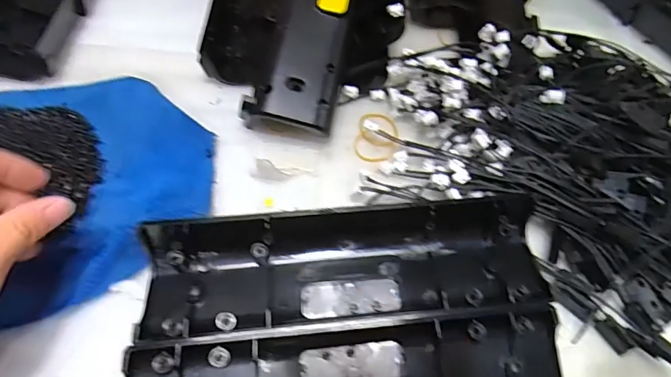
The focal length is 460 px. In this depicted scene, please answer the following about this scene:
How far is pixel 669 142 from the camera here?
0.318 meters

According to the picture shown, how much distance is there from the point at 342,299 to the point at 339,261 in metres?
0.026

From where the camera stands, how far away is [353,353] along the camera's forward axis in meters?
0.273

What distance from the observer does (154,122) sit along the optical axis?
1.093 feet

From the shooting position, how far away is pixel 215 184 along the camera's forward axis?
329mm

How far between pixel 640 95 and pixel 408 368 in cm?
26.6

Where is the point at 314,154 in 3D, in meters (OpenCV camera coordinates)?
(-0.015, -0.026, 0.348)

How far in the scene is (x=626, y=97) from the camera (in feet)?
1.087

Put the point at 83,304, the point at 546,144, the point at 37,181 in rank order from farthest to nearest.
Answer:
the point at 546,144 → the point at 83,304 → the point at 37,181

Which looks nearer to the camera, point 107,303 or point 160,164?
point 107,303

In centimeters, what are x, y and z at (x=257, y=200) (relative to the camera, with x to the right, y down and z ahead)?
(-5.5, 0.8, 32.7)

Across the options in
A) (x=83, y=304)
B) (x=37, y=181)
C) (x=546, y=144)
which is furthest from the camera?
(x=546, y=144)

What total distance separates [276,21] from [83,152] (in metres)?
0.165

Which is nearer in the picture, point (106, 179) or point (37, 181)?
point (37, 181)

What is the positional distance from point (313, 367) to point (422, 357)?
65mm

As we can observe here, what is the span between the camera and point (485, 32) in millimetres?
320

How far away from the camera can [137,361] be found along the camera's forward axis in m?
0.256

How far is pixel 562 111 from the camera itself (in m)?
0.328

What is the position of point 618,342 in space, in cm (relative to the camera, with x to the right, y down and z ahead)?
(17.6, 9.6, 27.8)

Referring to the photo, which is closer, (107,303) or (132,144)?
(107,303)

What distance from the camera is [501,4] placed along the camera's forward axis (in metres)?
0.398

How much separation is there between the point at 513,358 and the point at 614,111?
19.1 cm

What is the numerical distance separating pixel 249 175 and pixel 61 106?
150mm
